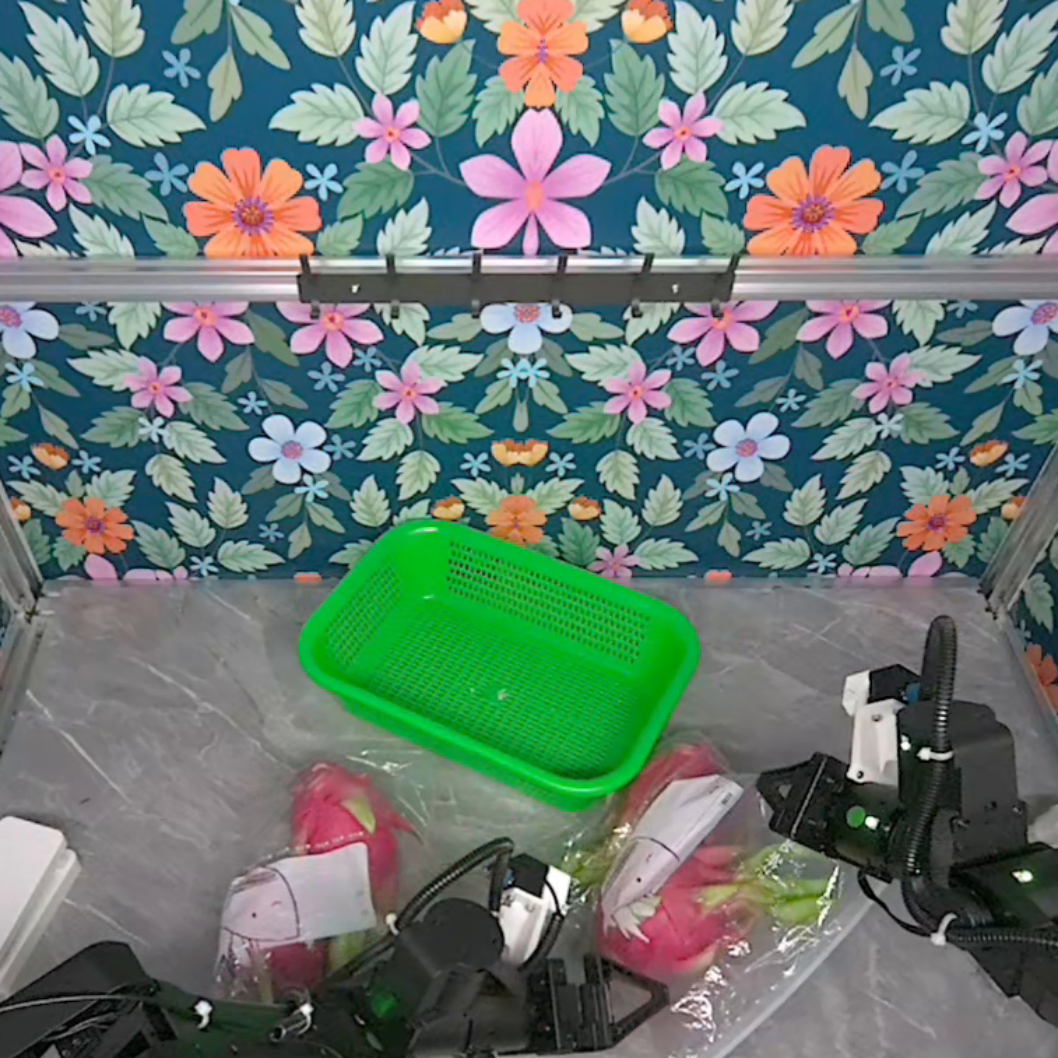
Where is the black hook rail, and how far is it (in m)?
(392, 287), 0.935 m
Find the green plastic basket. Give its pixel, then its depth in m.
(517, 651), 1.155 m
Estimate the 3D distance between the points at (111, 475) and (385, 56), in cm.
53.3
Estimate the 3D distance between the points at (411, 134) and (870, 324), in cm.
47.7
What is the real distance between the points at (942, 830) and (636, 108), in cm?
62.5
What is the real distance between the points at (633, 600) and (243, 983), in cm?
55.1
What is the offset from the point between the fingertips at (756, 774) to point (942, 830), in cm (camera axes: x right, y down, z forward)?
5.1, 1.4, -21.0
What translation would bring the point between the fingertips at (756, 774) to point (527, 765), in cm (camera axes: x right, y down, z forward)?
-17.7, 0.3, 12.8
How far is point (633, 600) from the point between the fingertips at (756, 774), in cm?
31.6
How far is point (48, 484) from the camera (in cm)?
114.9
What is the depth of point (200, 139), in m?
0.855
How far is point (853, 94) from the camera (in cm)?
83.5
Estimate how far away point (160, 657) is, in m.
1.162
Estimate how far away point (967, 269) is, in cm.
96.0
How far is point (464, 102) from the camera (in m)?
0.840
